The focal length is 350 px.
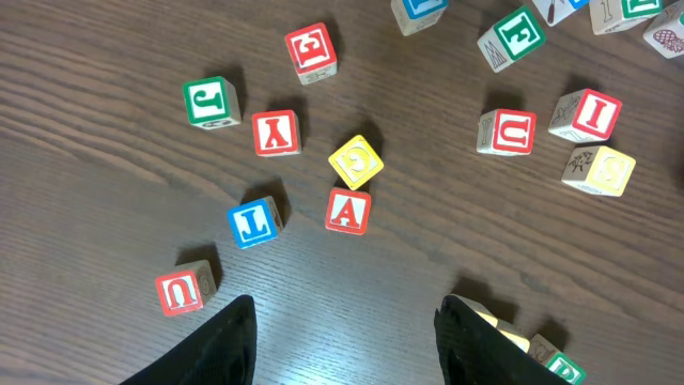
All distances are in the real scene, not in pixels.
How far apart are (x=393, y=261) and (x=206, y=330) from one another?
0.745 ft

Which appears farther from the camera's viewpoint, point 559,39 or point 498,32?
point 559,39

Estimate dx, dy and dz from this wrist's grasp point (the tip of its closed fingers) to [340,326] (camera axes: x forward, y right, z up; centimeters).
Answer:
(19.4, -0.3, -7.8)

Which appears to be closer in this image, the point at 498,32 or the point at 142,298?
the point at 498,32

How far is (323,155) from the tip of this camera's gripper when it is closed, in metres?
0.196

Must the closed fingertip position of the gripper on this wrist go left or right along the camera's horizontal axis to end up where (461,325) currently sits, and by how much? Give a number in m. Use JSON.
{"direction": "right", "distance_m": 0.027}

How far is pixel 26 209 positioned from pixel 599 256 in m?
0.474

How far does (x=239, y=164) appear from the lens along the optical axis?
0.917 feet

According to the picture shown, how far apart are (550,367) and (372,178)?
0.198 meters

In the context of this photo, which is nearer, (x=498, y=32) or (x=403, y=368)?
(x=498, y=32)

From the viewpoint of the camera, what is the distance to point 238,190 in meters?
0.281

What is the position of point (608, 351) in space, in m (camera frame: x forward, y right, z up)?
(0.294, 0.226, -0.135)

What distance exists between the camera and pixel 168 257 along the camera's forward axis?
0.283m

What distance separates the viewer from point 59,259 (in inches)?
11.11

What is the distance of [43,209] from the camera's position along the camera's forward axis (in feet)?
0.917

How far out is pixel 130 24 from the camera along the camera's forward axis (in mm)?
272

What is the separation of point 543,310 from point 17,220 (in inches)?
17.35

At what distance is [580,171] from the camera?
26.3 centimetres

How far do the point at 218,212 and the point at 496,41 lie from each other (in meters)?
0.249

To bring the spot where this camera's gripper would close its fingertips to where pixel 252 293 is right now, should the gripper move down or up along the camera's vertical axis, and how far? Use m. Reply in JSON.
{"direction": "down", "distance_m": 0.049}

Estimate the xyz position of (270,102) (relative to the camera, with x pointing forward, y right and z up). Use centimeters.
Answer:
(27.7, -5.9, 7.2)

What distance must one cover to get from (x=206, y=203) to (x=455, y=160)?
0.205 meters

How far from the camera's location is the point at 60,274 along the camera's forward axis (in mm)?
283

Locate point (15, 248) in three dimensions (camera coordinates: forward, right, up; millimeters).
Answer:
(281, -269, -46)

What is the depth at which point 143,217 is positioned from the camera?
0.281m
